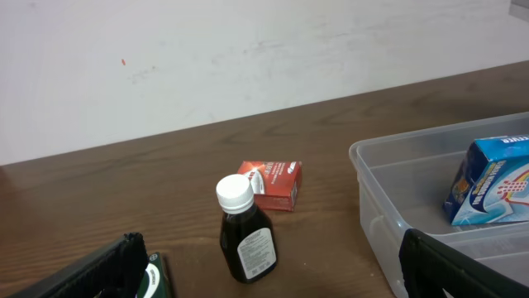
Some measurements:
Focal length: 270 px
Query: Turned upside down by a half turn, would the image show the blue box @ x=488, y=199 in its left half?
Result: yes
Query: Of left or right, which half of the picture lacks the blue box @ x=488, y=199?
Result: left
